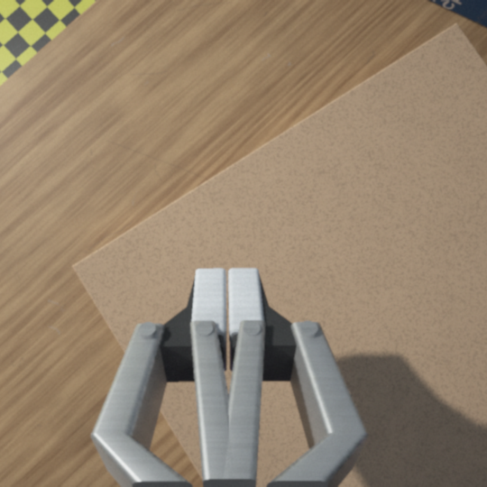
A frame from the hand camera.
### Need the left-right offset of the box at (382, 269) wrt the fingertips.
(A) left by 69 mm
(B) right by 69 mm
B

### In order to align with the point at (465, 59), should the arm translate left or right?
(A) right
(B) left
A

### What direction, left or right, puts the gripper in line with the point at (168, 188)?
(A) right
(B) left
B

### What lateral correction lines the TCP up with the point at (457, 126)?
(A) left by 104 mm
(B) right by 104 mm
B

